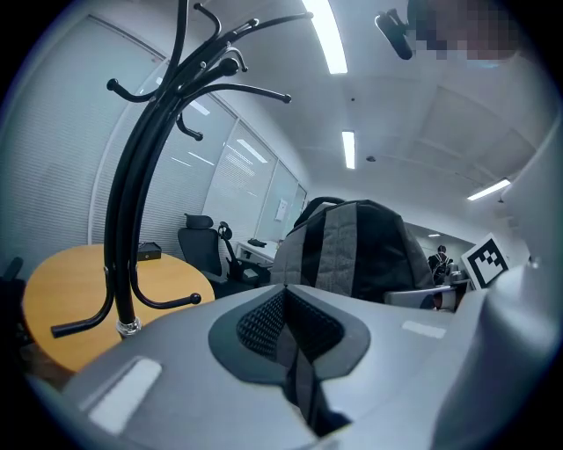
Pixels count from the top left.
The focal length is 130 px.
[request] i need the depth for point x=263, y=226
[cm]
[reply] approximately 235 cm
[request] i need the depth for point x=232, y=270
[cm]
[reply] approximately 144 cm
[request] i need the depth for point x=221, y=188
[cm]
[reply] approximately 146 cm
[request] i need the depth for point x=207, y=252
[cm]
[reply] approximately 120 cm
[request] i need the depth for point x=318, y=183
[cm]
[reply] approximately 359 cm
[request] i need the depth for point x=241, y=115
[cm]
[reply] approximately 135 cm
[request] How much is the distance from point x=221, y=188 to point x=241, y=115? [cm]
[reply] approximately 97 cm
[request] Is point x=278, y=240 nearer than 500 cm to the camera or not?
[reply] yes
